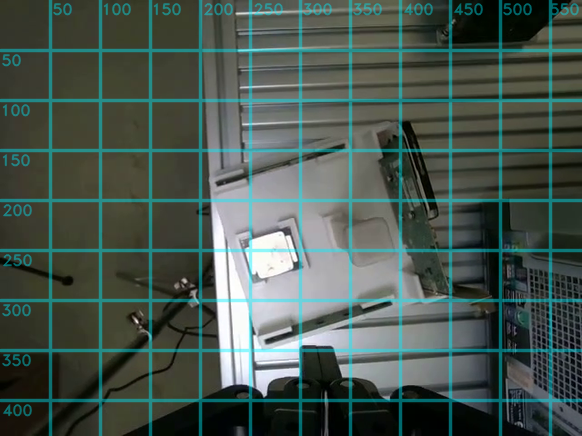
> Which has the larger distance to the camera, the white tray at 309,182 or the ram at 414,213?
the white tray
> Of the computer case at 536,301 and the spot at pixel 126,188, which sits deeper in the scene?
the spot at pixel 126,188
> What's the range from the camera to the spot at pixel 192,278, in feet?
4.1 ft
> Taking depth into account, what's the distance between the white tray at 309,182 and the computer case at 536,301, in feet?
0.8 ft
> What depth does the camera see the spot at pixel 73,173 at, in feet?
4.1 ft
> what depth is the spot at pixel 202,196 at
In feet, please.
4.1 ft
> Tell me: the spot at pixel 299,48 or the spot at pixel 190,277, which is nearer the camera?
the spot at pixel 299,48
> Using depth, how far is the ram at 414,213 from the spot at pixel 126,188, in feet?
3.8 ft
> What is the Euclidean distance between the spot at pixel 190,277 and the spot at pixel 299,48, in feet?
3.3 ft
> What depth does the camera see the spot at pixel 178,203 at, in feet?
4.1 ft
